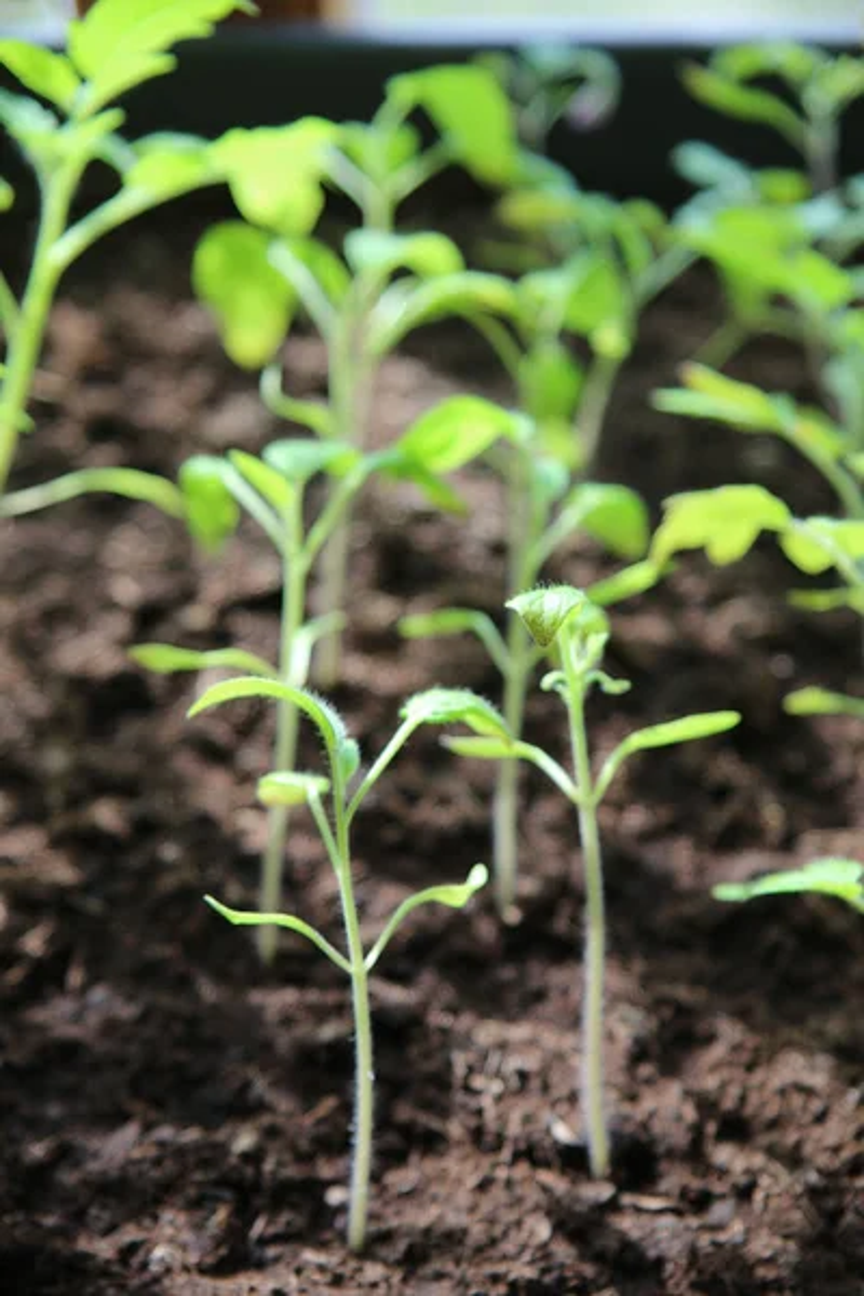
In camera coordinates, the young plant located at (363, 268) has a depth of 35.6 cm.
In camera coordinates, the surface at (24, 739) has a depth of 34.8 cm.
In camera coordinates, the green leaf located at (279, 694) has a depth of 24.6 cm.
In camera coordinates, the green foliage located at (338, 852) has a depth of 25.8 cm.
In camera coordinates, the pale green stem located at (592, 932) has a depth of 27.9 cm.
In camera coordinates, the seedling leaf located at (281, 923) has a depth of 25.6 cm.
